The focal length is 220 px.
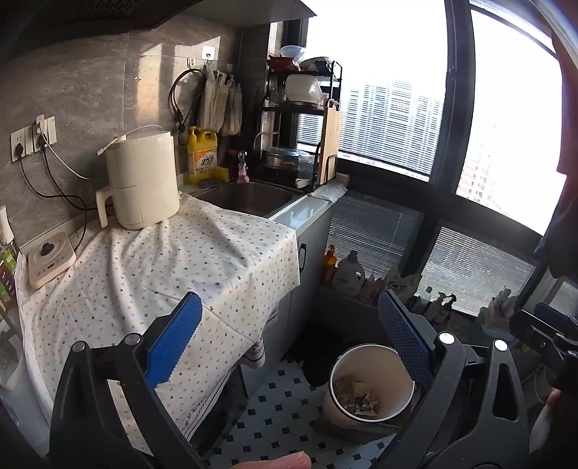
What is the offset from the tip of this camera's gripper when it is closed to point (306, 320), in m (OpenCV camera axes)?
(0.104, 0.493, 1.116)

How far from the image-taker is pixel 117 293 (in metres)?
0.33

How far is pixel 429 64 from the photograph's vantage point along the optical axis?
0.62m

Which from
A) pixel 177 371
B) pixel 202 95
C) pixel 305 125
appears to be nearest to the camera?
pixel 177 371

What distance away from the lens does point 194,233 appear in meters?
0.55

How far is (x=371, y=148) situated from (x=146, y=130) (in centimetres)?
95.8

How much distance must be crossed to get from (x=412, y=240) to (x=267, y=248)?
31.50 inches

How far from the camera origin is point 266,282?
0.51m

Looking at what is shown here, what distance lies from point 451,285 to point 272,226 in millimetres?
1008

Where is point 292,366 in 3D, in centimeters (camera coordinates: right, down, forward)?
(1.9, 78.7, 112.1)

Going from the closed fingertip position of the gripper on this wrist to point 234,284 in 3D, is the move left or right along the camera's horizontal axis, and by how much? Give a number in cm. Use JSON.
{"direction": "left", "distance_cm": 10.4}

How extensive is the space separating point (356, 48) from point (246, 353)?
128.7 cm

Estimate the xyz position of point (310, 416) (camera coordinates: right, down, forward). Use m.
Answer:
(0.114, 0.956, 0.846)

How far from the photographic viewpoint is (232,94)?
84.4 cm

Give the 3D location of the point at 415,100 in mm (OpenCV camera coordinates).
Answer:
(557, -576, 738)

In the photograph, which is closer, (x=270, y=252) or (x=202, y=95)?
(x=270, y=252)

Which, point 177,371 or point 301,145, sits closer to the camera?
point 177,371

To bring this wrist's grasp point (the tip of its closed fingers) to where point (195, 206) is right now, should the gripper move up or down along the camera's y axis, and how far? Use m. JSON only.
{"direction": "up", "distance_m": 0.115}

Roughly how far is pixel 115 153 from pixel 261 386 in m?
1.23

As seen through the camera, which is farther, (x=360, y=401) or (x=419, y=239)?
(x=419, y=239)

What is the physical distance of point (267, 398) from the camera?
92.7 centimetres

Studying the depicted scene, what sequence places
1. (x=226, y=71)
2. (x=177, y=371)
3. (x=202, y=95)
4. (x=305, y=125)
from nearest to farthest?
(x=177, y=371)
(x=202, y=95)
(x=226, y=71)
(x=305, y=125)

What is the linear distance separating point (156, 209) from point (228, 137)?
582 mm

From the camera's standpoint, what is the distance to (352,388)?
60.0 cm

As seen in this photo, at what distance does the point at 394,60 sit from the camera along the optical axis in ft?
2.27

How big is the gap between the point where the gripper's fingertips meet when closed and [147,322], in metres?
0.32

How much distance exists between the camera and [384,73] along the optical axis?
2.456 feet
